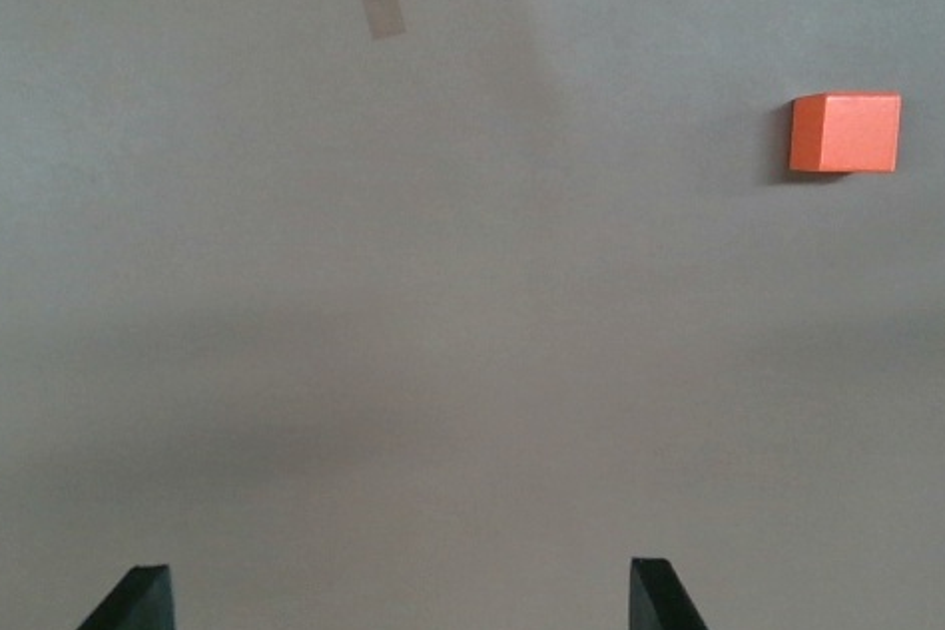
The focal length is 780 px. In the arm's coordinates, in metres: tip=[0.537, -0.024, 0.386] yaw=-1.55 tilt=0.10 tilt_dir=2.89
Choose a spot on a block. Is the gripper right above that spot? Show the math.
Block: pixel (844, 130)
Where the gripper would land: (454, 270)
Error right in the image: about 0.250 m
Error up in the image: about 0.094 m
Image right, in the arm's axes = (cos(yaw), sin(yaw)) = (cos(-1.55), sin(-1.55)) = (0.021, -1.000)
Image up, in the arm's axes = (-sin(yaw), cos(yaw)) = (1.000, 0.021)
Move = error right * image right + error up * image up = 0.250 * (0.021, -1.000) + 0.094 * (1.000, 0.021) = (0.099, -0.248) m
Goal = tip + move = (0.537, -0.024) + (0.099, -0.248) = (0.636, -0.272) m
Length of the move = sqrt(0.099^2 + (-0.248)^2) = 0.267 m
Lined up (within 0.02 m)? 0.267 >= 0.02, so no
